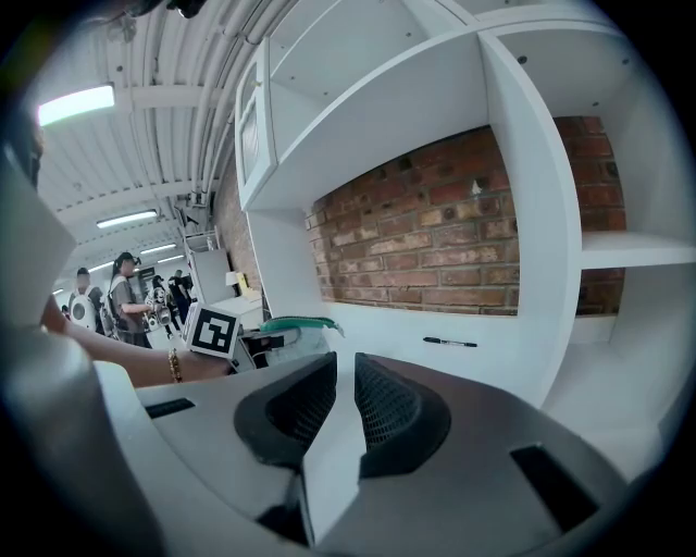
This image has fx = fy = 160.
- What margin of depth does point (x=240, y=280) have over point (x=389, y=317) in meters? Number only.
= 1.387
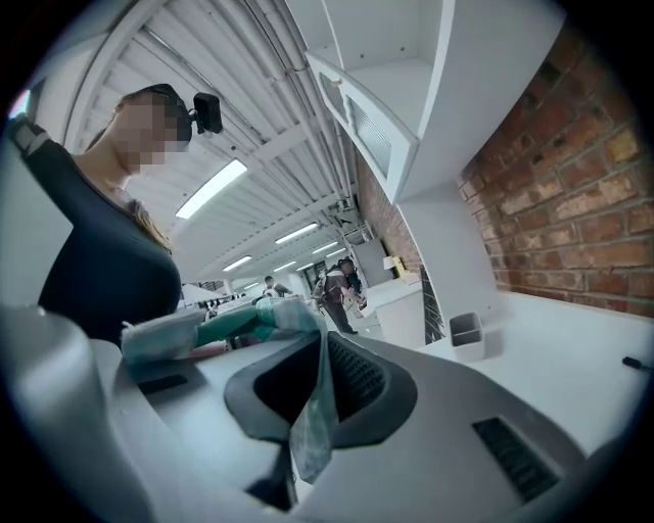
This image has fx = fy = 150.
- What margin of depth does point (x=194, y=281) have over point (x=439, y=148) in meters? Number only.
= 3.368
